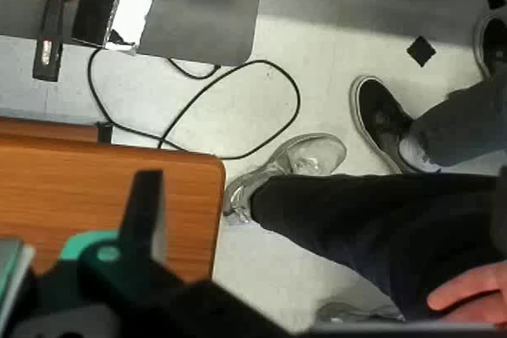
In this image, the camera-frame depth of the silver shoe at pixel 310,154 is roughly 53.1 inches.
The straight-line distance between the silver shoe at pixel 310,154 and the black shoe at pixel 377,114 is 6.8 inches.
